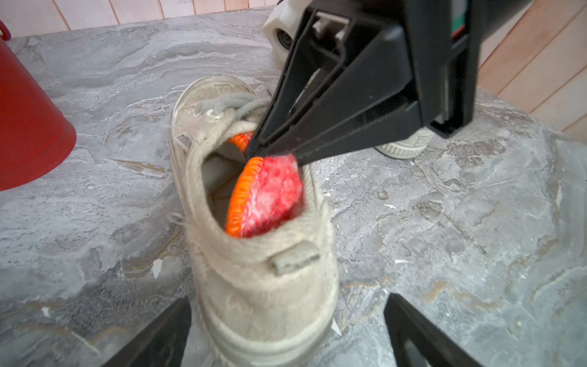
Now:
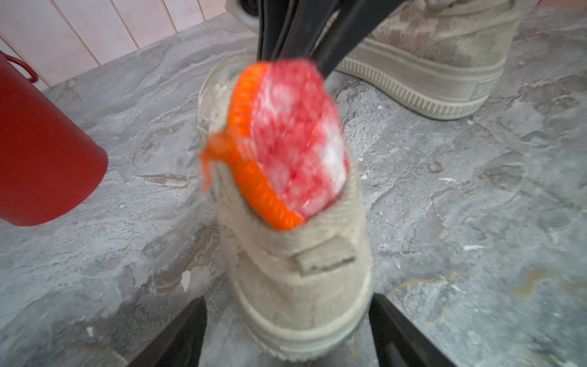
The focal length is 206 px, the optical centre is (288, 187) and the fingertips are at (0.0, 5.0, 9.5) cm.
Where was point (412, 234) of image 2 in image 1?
[359, 246]
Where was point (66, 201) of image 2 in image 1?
[23, 173]
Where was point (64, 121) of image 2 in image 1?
[34, 88]
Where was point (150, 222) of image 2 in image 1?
[122, 208]
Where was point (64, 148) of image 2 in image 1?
[32, 117]
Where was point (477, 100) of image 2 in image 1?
[418, 147]
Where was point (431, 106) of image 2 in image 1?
[386, 146]
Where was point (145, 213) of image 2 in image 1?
[117, 198]
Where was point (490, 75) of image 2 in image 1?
[429, 131]
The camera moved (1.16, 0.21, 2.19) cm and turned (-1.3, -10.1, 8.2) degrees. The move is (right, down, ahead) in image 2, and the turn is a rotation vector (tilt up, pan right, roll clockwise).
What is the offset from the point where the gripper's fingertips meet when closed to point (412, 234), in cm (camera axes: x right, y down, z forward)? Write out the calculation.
In image 1: (359, 246)
Lens distortion: small
Corrected for the turn = (359, 246) rotated by (1.3, 10.1, -8.2) degrees = (410, 232)
Parallax in x = 410 - 412 = -2 px, too small to triangulate
Depth by eye ≈ 14.7 cm
Right of the camera ≈ 8.9 cm
Down from the camera ≈ 3.2 cm
From the fingertips = (right, down, depth) - fingertips = (8.9, 3.2, 14.7) - (0.0, 5.0, 9.5) = (8.9, -1.8, 5.2) cm
Between the fingers? no
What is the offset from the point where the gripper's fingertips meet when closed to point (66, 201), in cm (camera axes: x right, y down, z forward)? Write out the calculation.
In image 1: (23, 173)
Lens distortion: small
Corrected for the turn = (23, 173) rotated by (1.3, 10.1, -8.2) degrees = (102, 200)
Parallax in x = 102 - 66 = 36 px
Pixels from centre = 102 - 288 = -186 px
Depth = (focal length × move right - pixels from centre × move ahead) / parallax = (206 × 1.16 - (-186) × 2.19) / 36 = (238.96 - (-407.34)) / 36 = 646.3 / 36 = 18.0 cm
Right of the camera = (x - centre x) × depth / focal length = (66 - 288) × 18.0 / 206 = -19.4 cm
Down from the camera = (y - centre y) × depth / focal length = (201 - 187) × 18.0 / 206 = 1.2 cm
From the fingertips = (right, down, depth) - fingertips = (-19.4, 1.2, 18.0) - (0.0, 5.0, 9.5) = (-19.4, -3.8, 8.5) cm
Between the fingers? no
